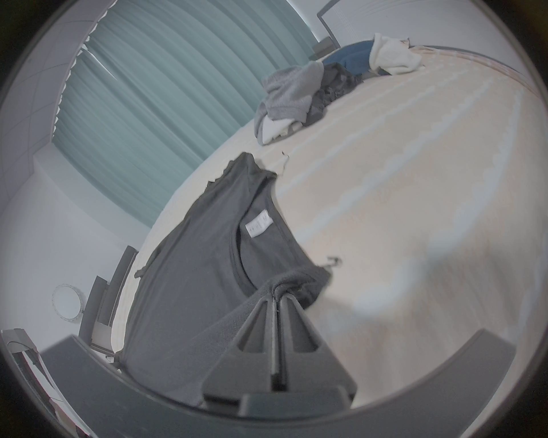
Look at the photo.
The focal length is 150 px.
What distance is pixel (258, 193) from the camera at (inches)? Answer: 8.4 inches
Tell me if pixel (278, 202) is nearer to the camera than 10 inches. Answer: Yes
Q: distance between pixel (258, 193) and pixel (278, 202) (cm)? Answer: 4.6 centimetres
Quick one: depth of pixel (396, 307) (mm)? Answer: 61 millimetres
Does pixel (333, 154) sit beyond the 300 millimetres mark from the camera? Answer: No
